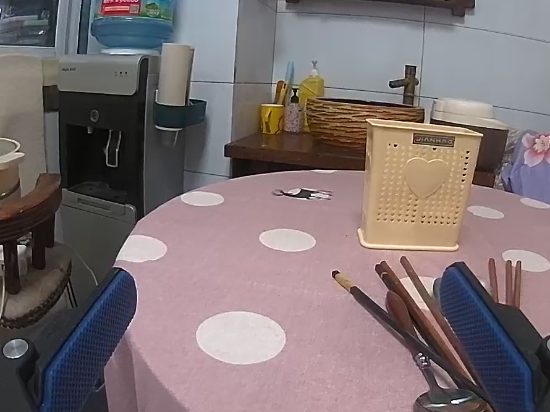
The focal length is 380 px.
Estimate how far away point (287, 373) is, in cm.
23.8
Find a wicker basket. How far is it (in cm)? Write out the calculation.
Pixel: (336, 123)
Opposite edges: (361, 148), (366, 100)
Span in the image = √((366 - 361)² + (148 - 100)²) = 48 px
Actual span ≈ 13.8 cm
Distance from the camera = focal length × actual span / span in the image = 380 × 13.8 / 48 = 109.2 cm
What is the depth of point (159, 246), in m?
0.42
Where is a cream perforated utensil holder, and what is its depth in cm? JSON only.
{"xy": [418, 167], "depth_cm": 43.1}
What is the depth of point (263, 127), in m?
1.38
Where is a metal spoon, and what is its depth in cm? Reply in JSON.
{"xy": [439, 404], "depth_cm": 19.0}
